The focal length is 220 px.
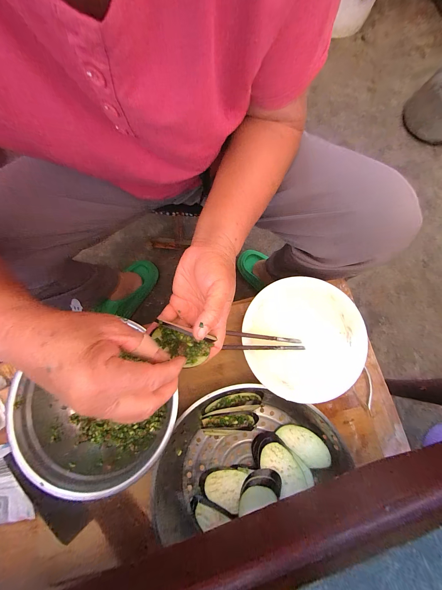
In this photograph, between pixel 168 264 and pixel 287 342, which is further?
pixel 168 264

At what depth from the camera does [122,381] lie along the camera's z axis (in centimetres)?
16.6

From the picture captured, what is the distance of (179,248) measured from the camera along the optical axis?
735 millimetres

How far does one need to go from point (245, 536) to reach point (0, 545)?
1.535 ft

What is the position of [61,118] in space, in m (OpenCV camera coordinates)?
(-0.137, -0.151, 0.190)

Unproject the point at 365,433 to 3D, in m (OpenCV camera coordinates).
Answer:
(0.246, 0.237, 0.379)

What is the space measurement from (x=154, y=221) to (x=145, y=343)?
644 mm

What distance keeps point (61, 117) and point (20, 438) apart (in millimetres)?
418

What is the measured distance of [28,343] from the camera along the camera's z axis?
16.5 centimetres

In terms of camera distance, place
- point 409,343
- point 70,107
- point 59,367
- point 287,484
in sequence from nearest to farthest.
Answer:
point 59,367
point 70,107
point 287,484
point 409,343

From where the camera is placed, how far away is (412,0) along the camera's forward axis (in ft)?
3.105

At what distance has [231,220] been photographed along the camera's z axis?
266 millimetres

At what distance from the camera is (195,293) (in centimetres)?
27.8

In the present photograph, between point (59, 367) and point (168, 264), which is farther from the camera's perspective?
point (168, 264)

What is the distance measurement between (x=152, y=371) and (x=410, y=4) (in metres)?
1.754

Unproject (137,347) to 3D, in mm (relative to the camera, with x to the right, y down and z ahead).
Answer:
(-75, 47, 198)

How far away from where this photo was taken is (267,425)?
38.8 centimetres

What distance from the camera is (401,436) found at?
398 mm

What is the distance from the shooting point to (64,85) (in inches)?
6.65

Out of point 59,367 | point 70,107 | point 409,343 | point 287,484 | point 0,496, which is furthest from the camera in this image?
point 409,343

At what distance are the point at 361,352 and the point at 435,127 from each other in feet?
3.227

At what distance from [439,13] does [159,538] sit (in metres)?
1.890

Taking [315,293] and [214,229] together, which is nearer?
[214,229]
